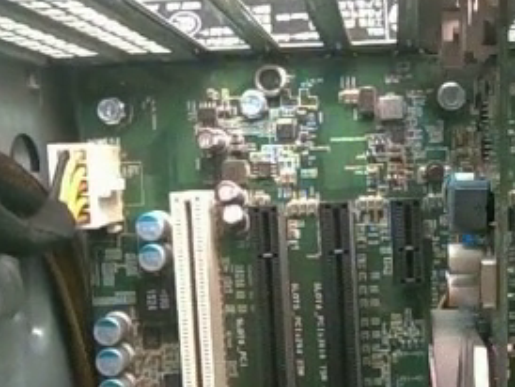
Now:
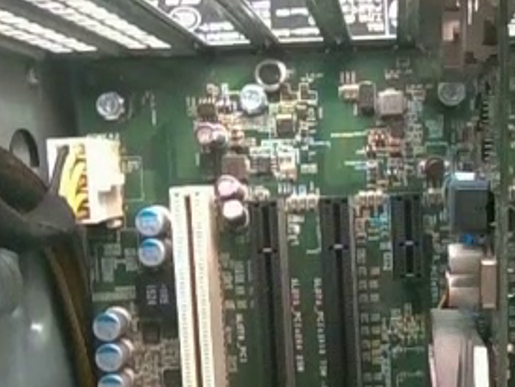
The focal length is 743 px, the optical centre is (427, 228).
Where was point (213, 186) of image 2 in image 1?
[213, 191]
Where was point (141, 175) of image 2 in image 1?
[142, 180]
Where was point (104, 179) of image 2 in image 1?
[104, 184]
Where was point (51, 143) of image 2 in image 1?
[52, 149]
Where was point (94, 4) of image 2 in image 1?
[95, 11]
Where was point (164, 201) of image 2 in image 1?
[164, 206]
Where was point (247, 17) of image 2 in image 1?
[247, 23]
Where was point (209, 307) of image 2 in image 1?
[210, 311]
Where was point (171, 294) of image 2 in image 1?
[172, 298]
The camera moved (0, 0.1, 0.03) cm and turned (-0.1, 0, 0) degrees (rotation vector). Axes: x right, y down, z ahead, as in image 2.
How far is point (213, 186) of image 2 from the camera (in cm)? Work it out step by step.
Same point in image 1: (213, 191)
Lens distortion: small
With the camera's turn undone = (213, 191) rotated by (0.1, 0, 0) degrees = (213, 190)
Disparity in y = 190 - 186 = 4 px, too small to triangulate
Estimated depth ~ 21.8 cm
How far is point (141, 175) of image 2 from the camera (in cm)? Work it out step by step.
Same point in image 1: (142, 180)
Lens distortion: small
With the camera's turn undone = (142, 180) rotated by (0.1, 0, 0) degrees = (142, 179)
Disparity in y = 179 - 175 = 4 px, too small to triangulate
Estimated depth ~ 21.8 cm
